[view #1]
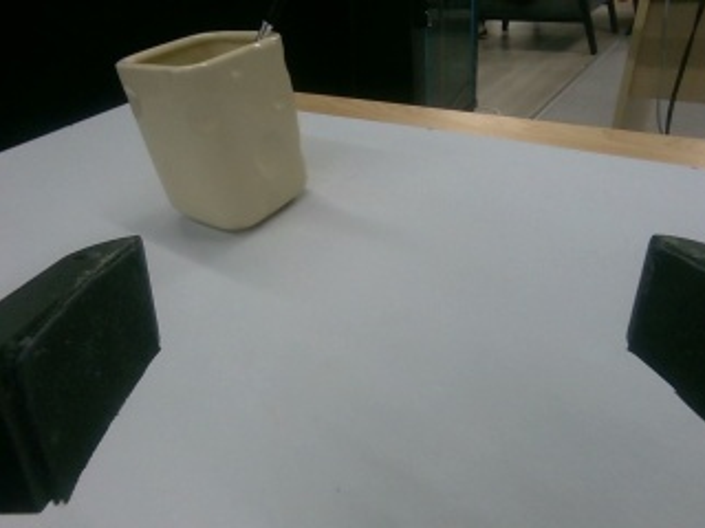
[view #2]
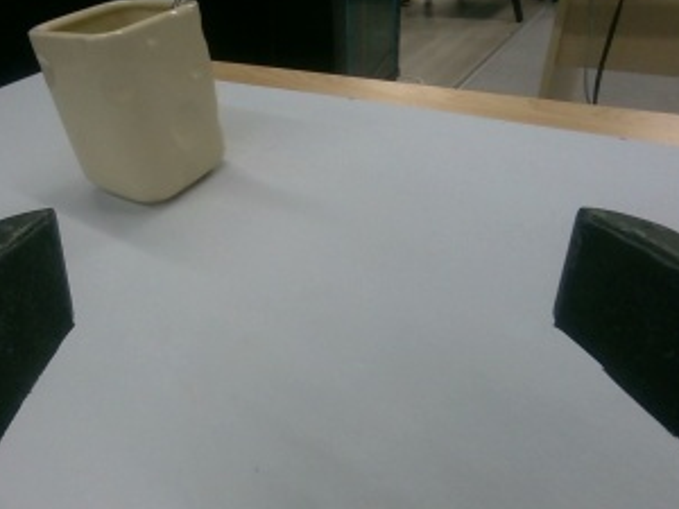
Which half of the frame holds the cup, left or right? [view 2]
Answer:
left
